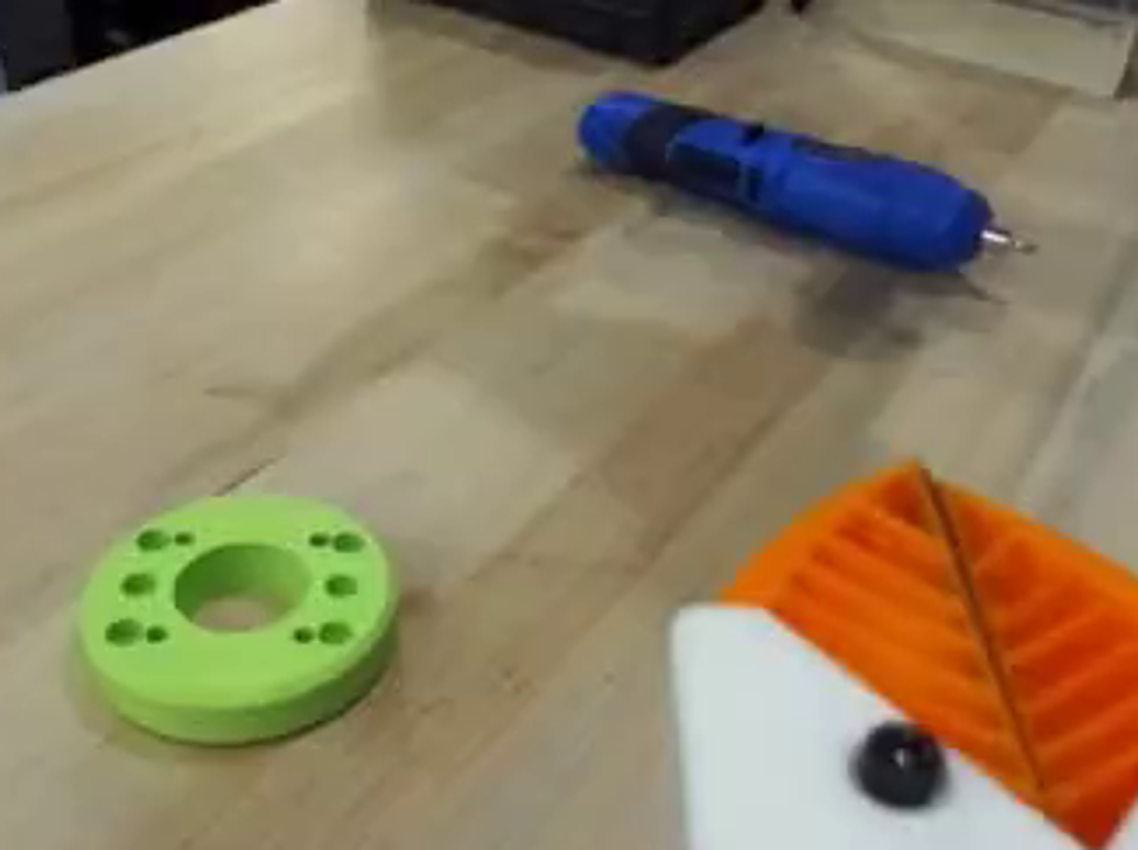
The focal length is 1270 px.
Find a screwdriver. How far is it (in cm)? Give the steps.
Location: (884, 208)
Endpoints: (580, 133), (1015, 242)
Span in pixels = √((1015 − 580)² + (242 − 133)²) = 448 px
Physical span ≈ 22.1 cm
Distance from the camera = focal length × physical span / span in pixels = 1270 × 22.1 / 448 = 62.6 cm
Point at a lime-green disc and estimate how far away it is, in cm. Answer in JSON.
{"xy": [278, 557], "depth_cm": 38.9}
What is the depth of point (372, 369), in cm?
50.0
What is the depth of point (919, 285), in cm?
59.1
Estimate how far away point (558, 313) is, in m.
0.55
